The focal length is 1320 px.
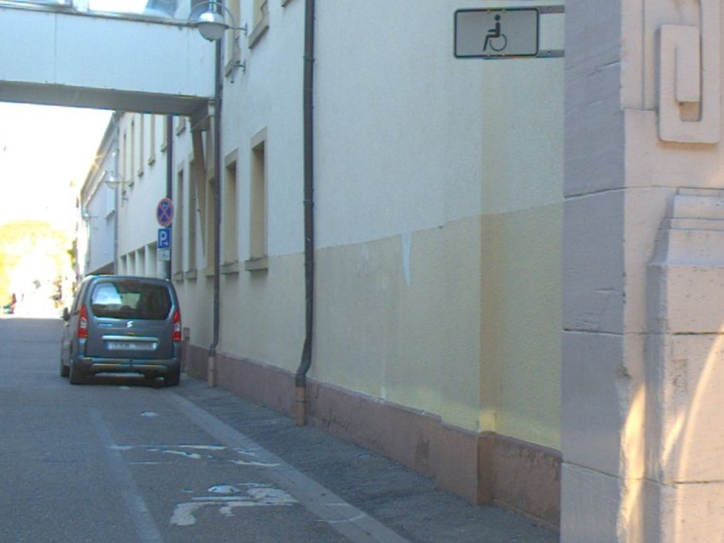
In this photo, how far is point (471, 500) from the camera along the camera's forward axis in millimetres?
8078

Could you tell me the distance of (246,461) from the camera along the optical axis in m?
10.7

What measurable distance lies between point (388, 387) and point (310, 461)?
871 mm

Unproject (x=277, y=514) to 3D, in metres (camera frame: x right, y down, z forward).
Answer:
(-0.49, 1.37, 7.92)

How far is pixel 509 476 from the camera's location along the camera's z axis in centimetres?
795

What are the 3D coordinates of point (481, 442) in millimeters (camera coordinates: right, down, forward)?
(737, 1010, 8124)

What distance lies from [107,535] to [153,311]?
609 inches

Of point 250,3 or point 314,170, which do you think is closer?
point 314,170

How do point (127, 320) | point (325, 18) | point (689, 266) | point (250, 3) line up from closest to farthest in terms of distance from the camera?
point (689, 266) → point (325, 18) → point (250, 3) → point (127, 320)

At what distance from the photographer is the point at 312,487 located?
9.18 metres

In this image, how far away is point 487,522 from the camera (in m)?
7.29

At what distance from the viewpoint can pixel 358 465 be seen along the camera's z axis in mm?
10087

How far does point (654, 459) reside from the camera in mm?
3197

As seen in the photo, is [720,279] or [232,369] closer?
[720,279]

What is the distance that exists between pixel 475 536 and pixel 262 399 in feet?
34.4

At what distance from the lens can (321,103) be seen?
45.5 feet

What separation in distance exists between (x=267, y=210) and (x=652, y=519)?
15371mm

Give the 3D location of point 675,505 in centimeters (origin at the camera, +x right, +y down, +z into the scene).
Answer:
(76, 54, 314)

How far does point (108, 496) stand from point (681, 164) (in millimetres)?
6021

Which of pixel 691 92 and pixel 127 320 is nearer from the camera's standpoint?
pixel 691 92

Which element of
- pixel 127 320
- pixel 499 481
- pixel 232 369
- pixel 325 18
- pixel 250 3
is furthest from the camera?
pixel 127 320

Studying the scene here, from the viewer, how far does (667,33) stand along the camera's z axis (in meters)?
3.21

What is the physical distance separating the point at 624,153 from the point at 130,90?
19277 millimetres
